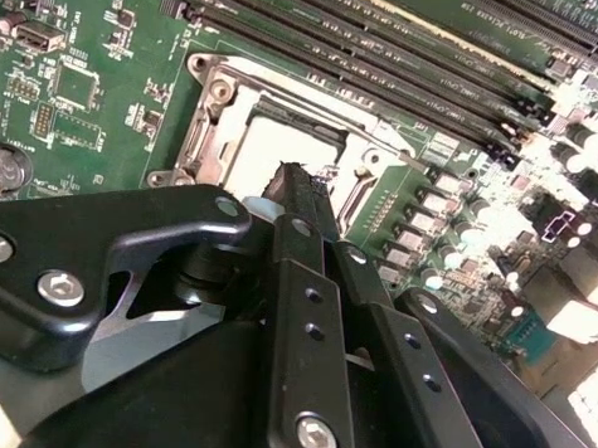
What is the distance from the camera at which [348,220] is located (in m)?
0.229

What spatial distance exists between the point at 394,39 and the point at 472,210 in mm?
86

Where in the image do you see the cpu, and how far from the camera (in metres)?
[278,146], 0.208 metres

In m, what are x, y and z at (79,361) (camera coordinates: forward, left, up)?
(0.072, 0.033, -0.021)

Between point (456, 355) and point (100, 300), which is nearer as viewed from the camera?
point (100, 300)

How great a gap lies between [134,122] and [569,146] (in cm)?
18.6

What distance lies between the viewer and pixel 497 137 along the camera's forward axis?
21.4 centimetres

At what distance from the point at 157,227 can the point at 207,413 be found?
39 millimetres

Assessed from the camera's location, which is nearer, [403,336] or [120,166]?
[403,336]

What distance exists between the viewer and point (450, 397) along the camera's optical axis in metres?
0.084

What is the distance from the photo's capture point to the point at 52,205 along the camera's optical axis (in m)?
0.082

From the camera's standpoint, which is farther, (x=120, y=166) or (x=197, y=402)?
(x=120, y=166)

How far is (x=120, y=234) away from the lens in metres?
0.086

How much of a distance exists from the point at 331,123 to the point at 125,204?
12.7 cm

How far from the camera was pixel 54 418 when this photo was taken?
0.058 metres

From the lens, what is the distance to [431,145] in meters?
0.218

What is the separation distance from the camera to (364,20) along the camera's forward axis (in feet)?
0.619

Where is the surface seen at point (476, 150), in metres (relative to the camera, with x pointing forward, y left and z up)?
(0.219, -0.075, 0.031)
